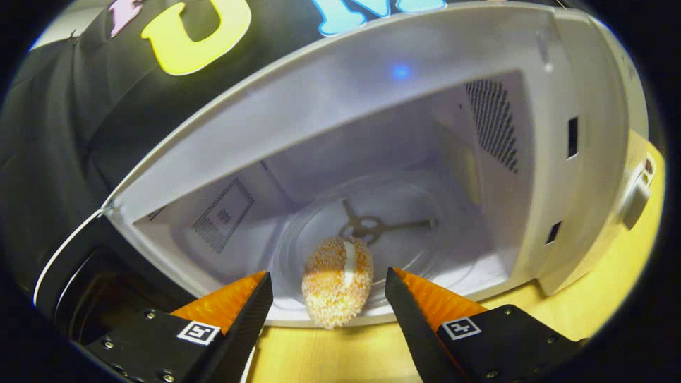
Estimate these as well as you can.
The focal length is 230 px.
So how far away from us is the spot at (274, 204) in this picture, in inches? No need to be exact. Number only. 15
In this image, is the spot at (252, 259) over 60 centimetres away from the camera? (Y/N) N
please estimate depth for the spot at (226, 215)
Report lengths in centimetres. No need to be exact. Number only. 28
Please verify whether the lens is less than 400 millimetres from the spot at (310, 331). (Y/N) Y
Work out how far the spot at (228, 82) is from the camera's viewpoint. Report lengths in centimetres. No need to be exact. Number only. 41
